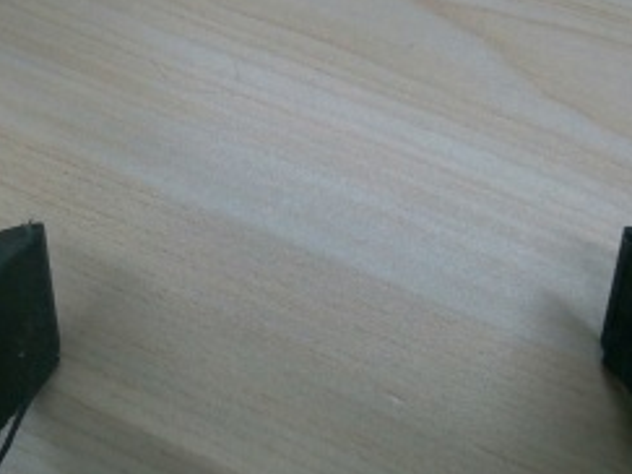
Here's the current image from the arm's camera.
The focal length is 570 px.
**Question:** I want to know how far pixel <607, 363> is from the camera. Measure in millimetres. Number only.
**Answer:** 99

**Question:** How much deeper does pixel <620, 82> sit in the image than pixel <453, 285>? Measure in millimetres. Number only.
**Answer:** 21

**Question:** Distance of pixel <209, 399> from camera < 200 mm?
**Answer:** yes

**Question:** How far would I have to move to get from pixel <139, 444> to pixel <453, 256> in a straight line? Measure in millimetres. Number only.
**Answer:** 63

